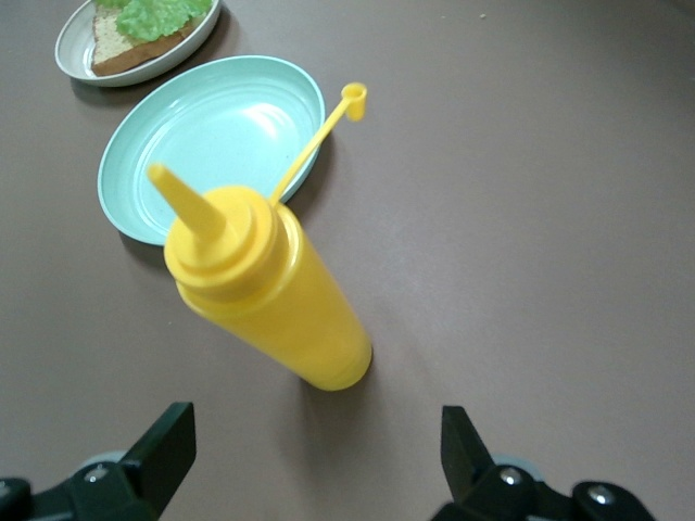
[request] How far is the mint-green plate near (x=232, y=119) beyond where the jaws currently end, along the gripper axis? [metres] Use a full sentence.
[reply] The forward offset of the mint-green plate from the gripper's fingertips along the gripper's axis is 0.233 m.
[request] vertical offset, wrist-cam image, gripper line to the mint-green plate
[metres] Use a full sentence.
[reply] Viewed through the wrist-mounted camera, the mint-green plate is displaced vertically from the gripper's boresight by 0.162 m up.
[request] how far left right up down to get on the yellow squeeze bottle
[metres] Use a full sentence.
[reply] The sideways and vertical offset from the gripper's axis to the yellow squeeze bottle is 0.021 m left and 0.063 m up.
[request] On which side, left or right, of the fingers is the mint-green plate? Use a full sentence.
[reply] To grasp the mint-green plate, the jaws have to slide left.
